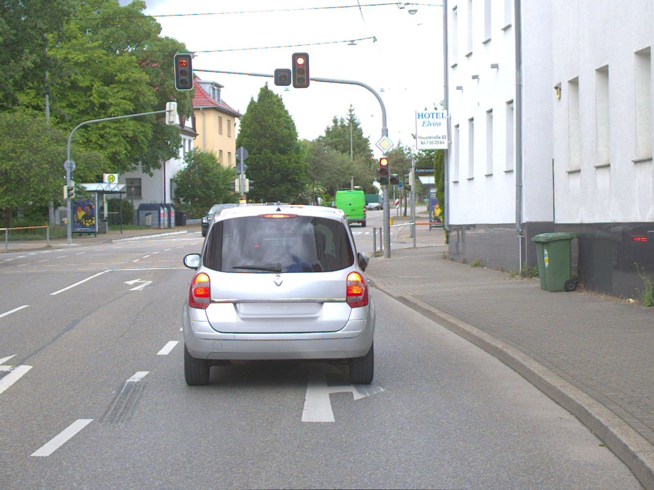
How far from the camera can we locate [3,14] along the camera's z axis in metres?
43.5

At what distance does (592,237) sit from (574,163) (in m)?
1.55

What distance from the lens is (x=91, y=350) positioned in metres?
15.5

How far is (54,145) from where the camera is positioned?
69229mm

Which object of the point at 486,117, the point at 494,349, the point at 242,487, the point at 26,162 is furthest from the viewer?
the point at 26,162

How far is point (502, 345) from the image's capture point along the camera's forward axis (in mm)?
14889

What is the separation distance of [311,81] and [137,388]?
29665mm

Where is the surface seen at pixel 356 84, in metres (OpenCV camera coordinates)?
(0.88, -4.74, 41.54)

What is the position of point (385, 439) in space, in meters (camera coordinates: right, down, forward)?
(0.40, 1.31, 9.53)

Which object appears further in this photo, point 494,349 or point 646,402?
point 494,349

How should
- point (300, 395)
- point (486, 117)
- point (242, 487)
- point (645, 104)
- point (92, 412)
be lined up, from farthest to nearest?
1. point (486, 117)
2. point (645, 104)
3. point (300, 395)
4. point (92, 412)
5. point (242, 487)

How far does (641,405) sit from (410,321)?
9367 millimetres

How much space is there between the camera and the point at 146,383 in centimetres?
1254

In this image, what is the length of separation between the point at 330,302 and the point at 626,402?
2548 millimetres

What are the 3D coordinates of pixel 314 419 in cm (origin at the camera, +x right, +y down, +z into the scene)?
(-9, 128, 1035)

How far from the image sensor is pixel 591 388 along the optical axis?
37.0 feet

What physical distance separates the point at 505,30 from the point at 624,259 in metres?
10.9

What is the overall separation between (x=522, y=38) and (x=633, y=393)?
1834cm

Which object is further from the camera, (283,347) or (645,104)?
(645,104)

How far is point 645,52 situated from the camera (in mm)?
19108

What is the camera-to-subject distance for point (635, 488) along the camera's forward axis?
7.87 meters

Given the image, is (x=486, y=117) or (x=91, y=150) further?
(x=91, y=150)

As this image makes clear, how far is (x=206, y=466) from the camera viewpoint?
8483 millimetres
